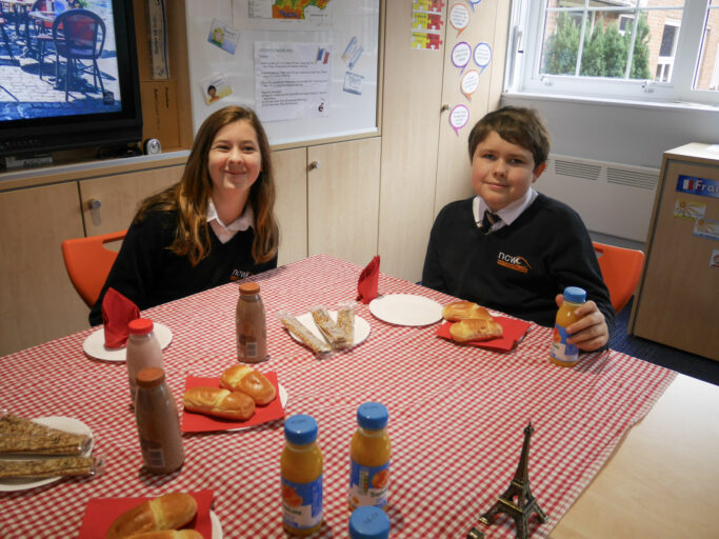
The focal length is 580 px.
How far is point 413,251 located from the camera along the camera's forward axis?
3.78m

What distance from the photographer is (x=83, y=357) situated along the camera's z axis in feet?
4.13

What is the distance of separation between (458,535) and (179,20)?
2.18 m

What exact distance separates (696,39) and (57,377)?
362 cm

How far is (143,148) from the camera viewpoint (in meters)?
2.37

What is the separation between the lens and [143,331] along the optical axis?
101cm

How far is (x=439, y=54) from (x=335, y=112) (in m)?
0.83

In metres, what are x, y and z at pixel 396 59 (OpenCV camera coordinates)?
(0.20, -1.14, 3.15)

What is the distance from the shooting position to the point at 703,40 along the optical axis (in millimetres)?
3295

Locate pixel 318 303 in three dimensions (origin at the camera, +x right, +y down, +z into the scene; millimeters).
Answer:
(-112, 93, 1567)

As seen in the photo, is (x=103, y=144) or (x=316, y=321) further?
(x=103, y=144)

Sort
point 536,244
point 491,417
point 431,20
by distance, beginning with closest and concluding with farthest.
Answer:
point 491,417
point 536,244
point 431,20

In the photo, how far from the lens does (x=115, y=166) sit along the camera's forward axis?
7.27 ft

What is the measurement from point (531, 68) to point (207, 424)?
3.66 metres

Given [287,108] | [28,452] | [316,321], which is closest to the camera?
[28,452]

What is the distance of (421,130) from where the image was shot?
11.4 feet

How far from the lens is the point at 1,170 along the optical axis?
2.03 m

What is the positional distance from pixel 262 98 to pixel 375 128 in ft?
2.59

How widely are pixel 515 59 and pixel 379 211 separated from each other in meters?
1.50

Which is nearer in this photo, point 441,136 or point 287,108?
point 287,108

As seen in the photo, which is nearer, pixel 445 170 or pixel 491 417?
pixel 491 417

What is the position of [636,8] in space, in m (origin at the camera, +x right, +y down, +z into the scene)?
(1.65, -1.55, 3.49)

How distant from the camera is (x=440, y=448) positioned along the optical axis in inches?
39.7
